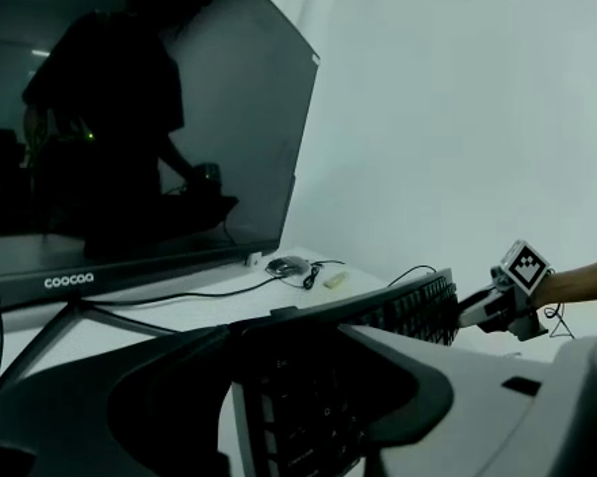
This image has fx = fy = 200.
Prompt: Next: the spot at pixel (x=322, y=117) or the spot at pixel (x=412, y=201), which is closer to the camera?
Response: The spot at pixel (x=412, y=201)

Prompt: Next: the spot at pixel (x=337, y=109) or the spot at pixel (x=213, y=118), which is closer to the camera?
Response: The spot at pixel (x=213, y=118)

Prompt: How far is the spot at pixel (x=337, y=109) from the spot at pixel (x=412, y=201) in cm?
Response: 46.2 cm

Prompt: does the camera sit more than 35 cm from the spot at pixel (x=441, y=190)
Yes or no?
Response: Yes

